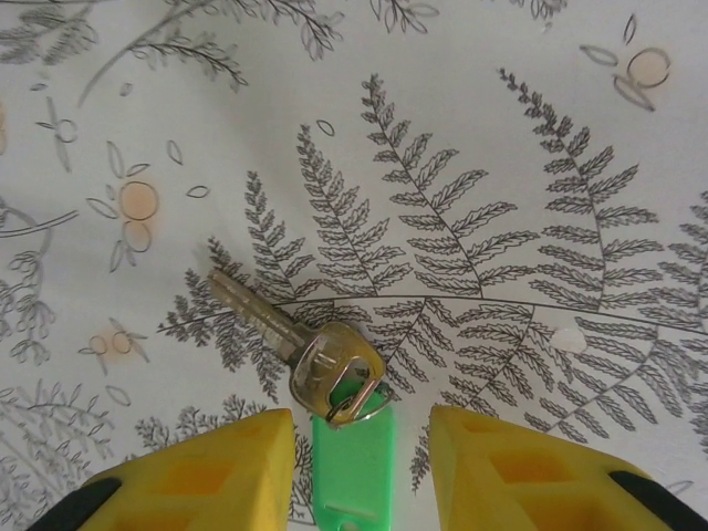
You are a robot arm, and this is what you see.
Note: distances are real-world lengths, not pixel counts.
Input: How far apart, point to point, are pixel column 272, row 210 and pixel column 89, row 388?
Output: about 3 in
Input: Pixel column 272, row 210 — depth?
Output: about 4 in
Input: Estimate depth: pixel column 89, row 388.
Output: about 5 in
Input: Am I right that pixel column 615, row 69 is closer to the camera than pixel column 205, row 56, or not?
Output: yes
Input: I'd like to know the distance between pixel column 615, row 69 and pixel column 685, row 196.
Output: about 1 in
